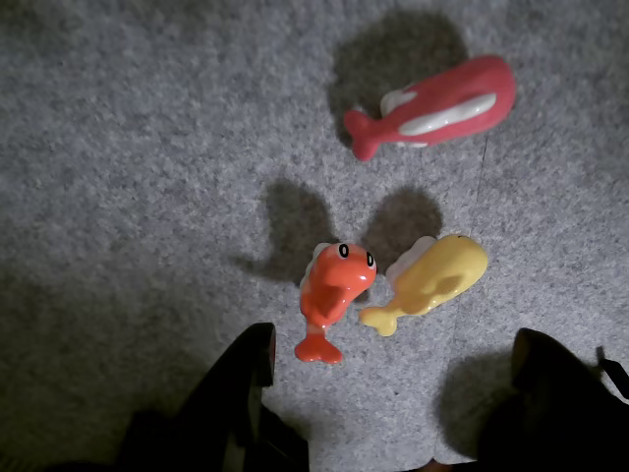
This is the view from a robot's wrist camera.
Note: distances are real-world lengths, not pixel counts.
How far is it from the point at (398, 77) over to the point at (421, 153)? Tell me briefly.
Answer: 0.049m or so.
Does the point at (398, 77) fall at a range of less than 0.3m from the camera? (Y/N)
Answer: Y
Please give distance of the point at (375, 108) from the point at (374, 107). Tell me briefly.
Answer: Roughly 0.001m in a straight line.
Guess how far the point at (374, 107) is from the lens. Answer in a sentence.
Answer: It's roughly 0.146m from the lens.
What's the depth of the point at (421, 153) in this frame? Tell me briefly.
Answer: Looks like 0.161m.
